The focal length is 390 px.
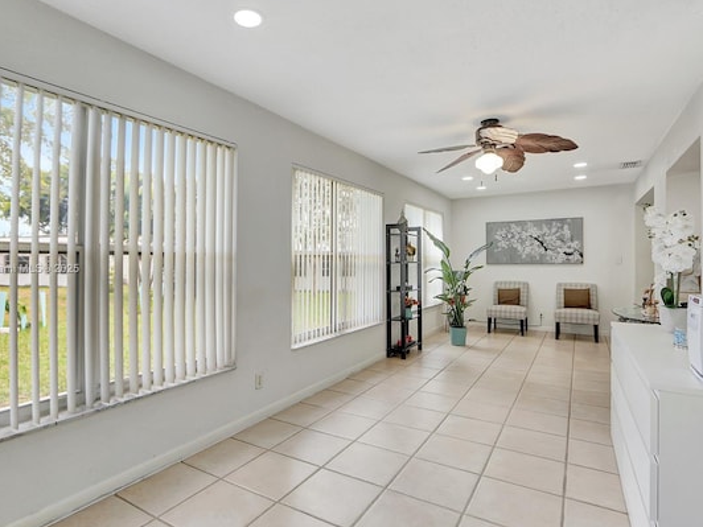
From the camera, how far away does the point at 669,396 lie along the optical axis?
152cm

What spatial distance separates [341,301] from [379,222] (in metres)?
1.31

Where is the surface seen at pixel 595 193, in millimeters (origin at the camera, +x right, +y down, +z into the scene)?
(4050, -1161, 6743)

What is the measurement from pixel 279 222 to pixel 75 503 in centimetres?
226

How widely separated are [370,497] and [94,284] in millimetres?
1870

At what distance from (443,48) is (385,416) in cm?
266

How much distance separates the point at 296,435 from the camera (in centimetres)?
283

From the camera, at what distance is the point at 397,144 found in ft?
13.7

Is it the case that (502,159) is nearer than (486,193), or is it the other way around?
(502,159)

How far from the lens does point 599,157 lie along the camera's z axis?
4.76 meters

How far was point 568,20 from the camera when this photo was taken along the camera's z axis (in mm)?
2062

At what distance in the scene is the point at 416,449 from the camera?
8.64 feet

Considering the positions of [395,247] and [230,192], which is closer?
[230,192]

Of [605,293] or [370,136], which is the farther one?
[605,293]

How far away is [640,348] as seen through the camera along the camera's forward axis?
214 cm

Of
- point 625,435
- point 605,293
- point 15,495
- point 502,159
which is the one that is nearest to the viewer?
point 15,495

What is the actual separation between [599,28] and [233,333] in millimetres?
2880

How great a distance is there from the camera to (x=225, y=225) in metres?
2.77

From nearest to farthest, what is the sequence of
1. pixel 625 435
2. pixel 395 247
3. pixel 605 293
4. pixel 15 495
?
pixel 15 495 < pixel 625 435 < pixel 395 247 < pixel 605 293

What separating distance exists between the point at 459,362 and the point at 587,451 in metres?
2.29

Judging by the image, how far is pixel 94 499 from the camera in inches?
77.7

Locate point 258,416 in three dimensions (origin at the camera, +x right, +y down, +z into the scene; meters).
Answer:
(-0.75, 1.22, 3.05)

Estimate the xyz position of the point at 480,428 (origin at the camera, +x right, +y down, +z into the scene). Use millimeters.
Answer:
(969, 1254, 2989)
